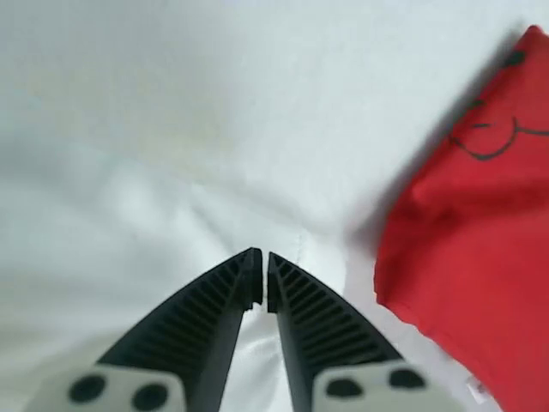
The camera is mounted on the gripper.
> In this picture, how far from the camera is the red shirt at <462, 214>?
7 in
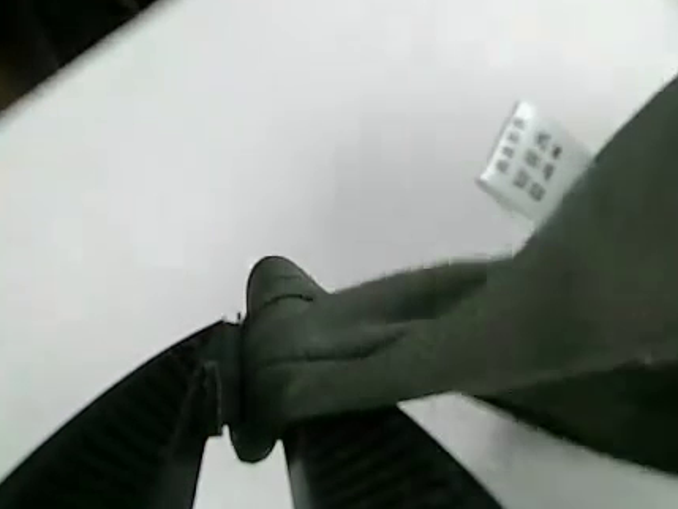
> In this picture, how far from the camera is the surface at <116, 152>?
18 in
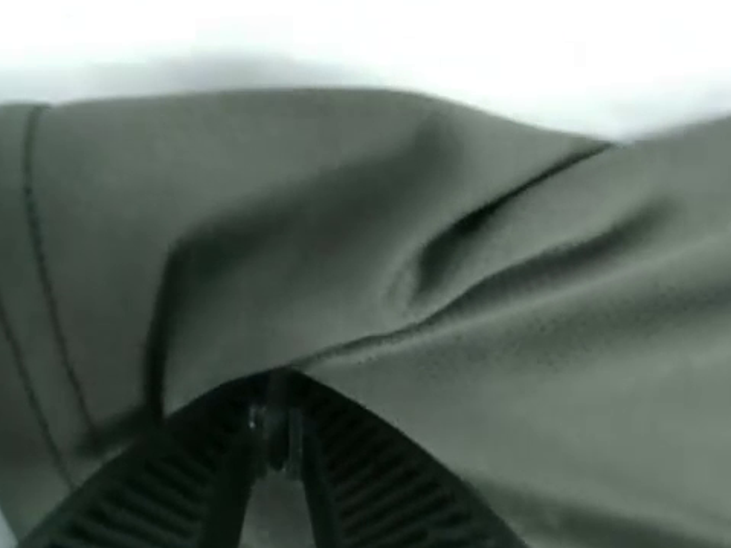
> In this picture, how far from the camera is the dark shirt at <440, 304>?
5 in
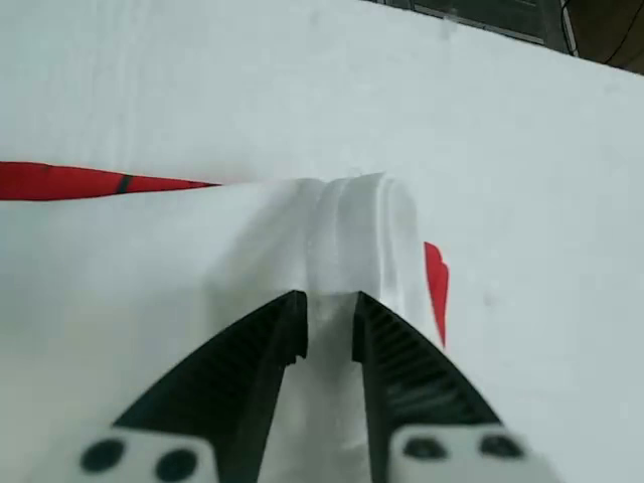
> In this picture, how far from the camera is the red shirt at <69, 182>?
6 in
